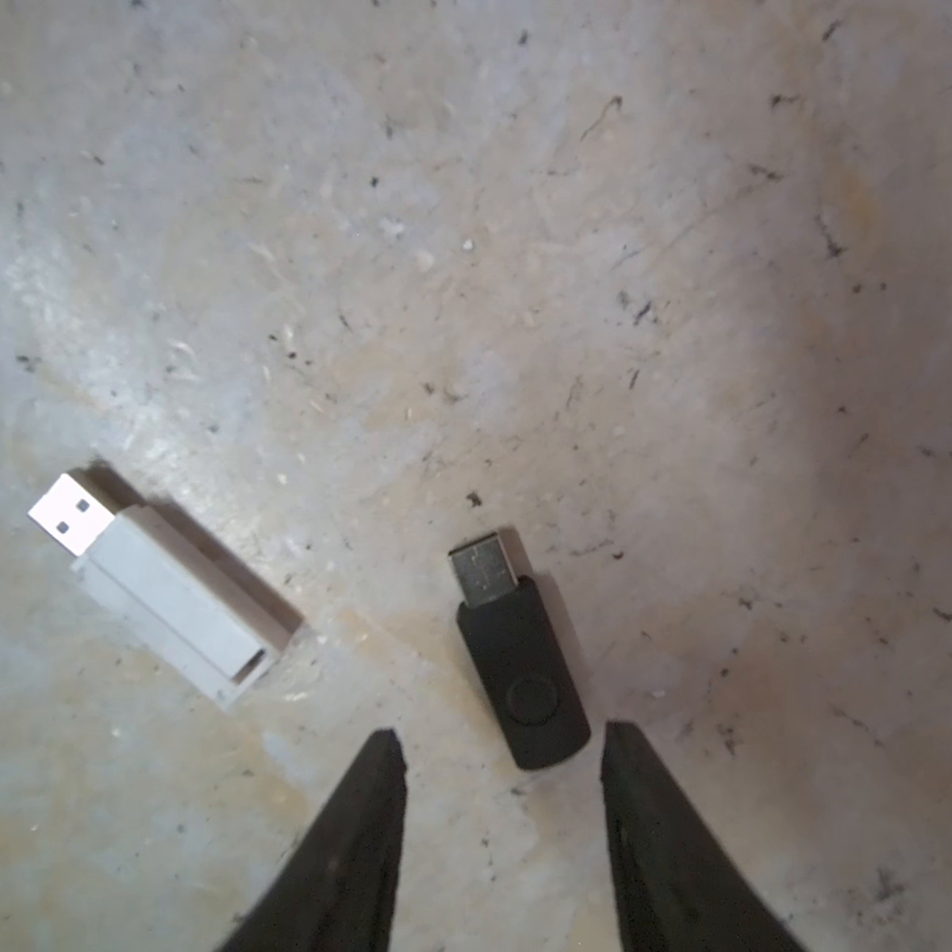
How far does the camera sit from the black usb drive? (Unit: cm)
Around 11.5 cm
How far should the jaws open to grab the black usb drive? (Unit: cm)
Around 1.8 cm
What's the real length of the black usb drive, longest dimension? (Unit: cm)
Around 5.1 cm
